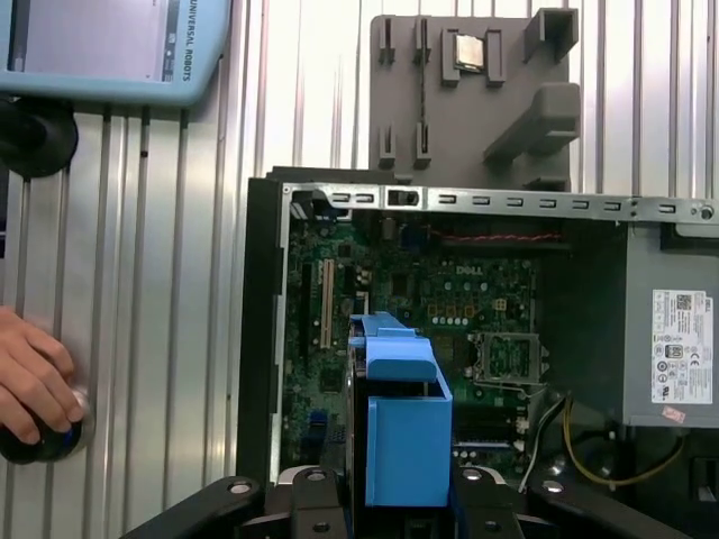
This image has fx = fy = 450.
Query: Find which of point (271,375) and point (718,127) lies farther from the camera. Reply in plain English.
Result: Point (718,127) is the farther one.
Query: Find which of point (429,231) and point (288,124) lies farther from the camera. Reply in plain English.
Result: Point (288,124) is the farther one.
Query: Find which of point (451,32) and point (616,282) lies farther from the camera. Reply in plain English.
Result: Point (451,32) is the farther one.
